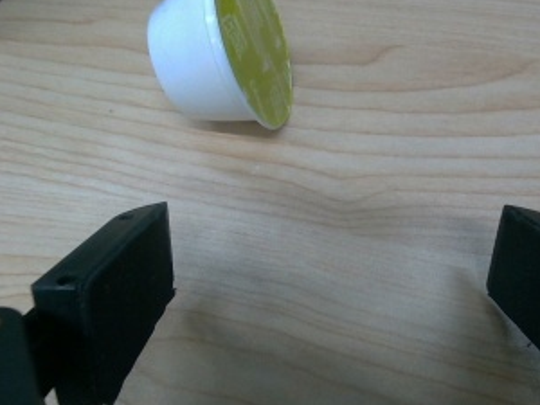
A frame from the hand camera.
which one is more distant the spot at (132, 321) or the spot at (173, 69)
The spot at (173, 69).
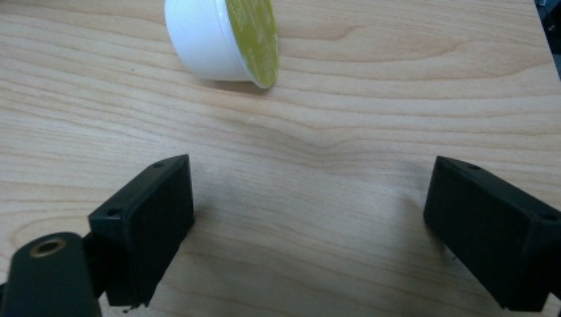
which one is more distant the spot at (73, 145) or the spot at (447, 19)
The spot at (447, 19).
